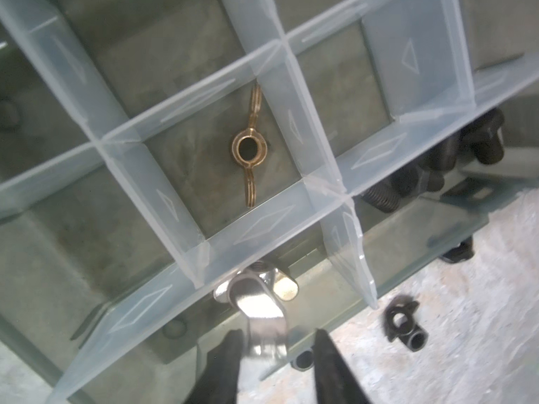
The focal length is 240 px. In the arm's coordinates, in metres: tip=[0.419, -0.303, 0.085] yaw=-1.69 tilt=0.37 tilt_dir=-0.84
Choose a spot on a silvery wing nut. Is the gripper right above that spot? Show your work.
Silvery wing nut: pixel (260, 307)
Going straight down, the gripper lands at: (258, 294)
Gap right in the picture ≈ 0.001 m
Gap up in the picture ≈ -0.007 m
Picture right, in the arm's axes = (cos(yaw), sin(yaw)) = (cos(-1.69), sin(-1.69)) = (-0.119, -0.993)
Picture up, in the arm's axes = (-sin(yaw), cos(yaw)) = (0.993, -0.119)
Move = gap right × picture right + gap up × picture up = 0.001 × (-0.119, -0.993) + (-0.007) × (0.993, -0.119) = (-0.007, 0.000) m
Goal = tip + move = (0.419, -0.303) + (-0.007, 0.000) = (0.412, -0.303) m
Distance to move = √((-0.007)² + 0.000²) = 0.007 m
Lined up (within 0.02 m)? 0.007 < 0.02, so yes
